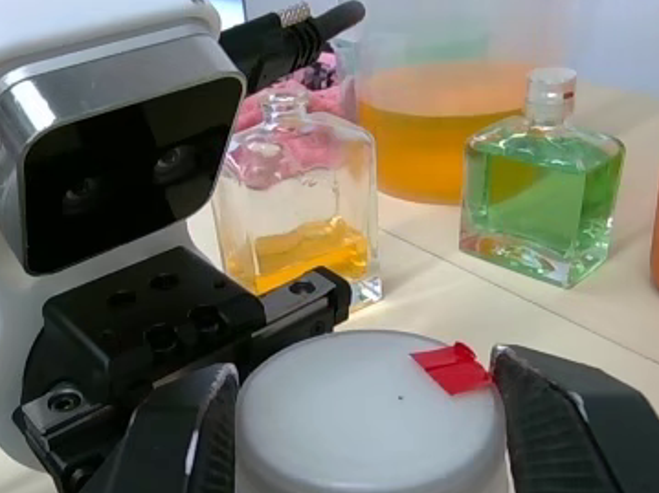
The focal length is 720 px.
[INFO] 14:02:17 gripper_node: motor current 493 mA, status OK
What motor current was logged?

493 mA

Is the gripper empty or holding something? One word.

Holding

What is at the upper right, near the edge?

It is a square glass bottle holding green liquid.

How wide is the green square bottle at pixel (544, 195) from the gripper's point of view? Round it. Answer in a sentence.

The green square bottle at pixel (544, 195) is approximately 0.10 m in width.

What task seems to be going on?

A robot gripper seems to be handling a white, round-topped object near bottles of coloured liquid.

